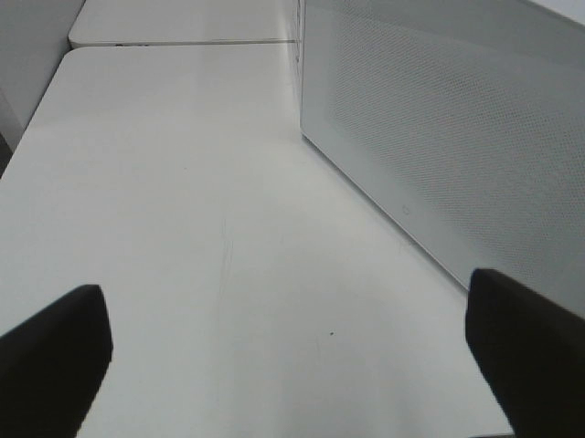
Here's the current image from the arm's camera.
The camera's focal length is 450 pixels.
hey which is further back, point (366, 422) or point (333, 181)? Comparing point (366, 422) with point (333, 181), the object at greater depth is point (333, 181).
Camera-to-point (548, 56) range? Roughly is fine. Along the camera's viewing axis, point (548, 56) is 247 millimeters out.
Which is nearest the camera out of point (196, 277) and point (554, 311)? Comparing point (196, 277) and point (554, 311), the smaller distance from the camera belongs to point (554, 311).
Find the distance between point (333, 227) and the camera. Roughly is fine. The camera depth at point (333, 227) is 461 millimeters.
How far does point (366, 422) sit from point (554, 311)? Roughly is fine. The 3D distance between point (554, 311) and point (366, 422) comes to 287 millimeters.
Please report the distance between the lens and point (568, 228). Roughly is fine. Point (568, 228) is at a depth of 283 millimeters.
